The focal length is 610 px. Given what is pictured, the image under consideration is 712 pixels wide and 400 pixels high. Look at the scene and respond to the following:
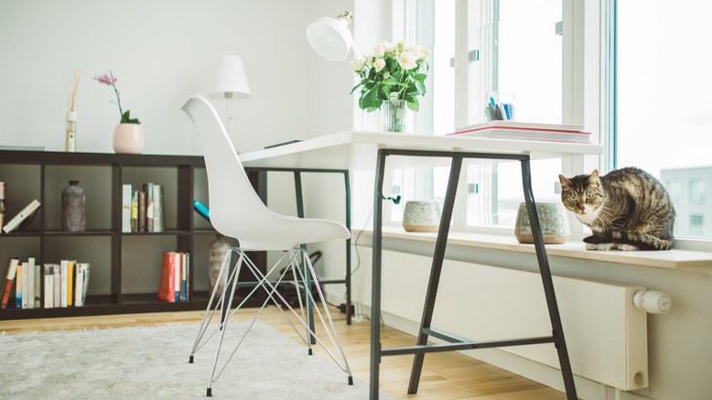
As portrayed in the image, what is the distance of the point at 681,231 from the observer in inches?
72.3

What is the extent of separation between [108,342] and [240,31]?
233 cm

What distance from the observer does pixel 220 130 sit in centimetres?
184

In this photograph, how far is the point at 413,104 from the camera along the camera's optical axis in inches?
81.2

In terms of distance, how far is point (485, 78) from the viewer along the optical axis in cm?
273

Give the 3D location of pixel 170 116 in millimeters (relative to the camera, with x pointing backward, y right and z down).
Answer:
(-3889, -1188, -534)

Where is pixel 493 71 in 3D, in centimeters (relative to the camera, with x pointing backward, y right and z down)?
(-269, 61, -57)

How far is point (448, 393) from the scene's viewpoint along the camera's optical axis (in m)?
1.95

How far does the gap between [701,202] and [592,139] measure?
0.45 meters

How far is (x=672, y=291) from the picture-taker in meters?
1.64

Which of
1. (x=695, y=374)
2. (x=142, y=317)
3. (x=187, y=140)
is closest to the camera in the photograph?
(x=695, y=374)

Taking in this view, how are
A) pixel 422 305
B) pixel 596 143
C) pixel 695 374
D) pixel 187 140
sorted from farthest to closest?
pixel 187 140
pixel 422 305
pixel 596 143
pixel 695 374

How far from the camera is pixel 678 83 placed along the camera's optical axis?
1.86 m

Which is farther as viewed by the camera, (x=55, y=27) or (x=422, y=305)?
(x=55, y=27)

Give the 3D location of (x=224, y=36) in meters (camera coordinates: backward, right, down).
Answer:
(-4.06, -0.88, -1.10)

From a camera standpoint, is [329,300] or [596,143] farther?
[329,300]

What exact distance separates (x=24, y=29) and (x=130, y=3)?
0.64m

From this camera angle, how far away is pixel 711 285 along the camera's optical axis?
1.54m

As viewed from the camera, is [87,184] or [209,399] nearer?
[209,399]

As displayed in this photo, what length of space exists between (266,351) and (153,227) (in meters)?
1.40

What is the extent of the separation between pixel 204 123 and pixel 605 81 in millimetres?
1370

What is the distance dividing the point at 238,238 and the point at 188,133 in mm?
2096

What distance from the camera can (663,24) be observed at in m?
1.91
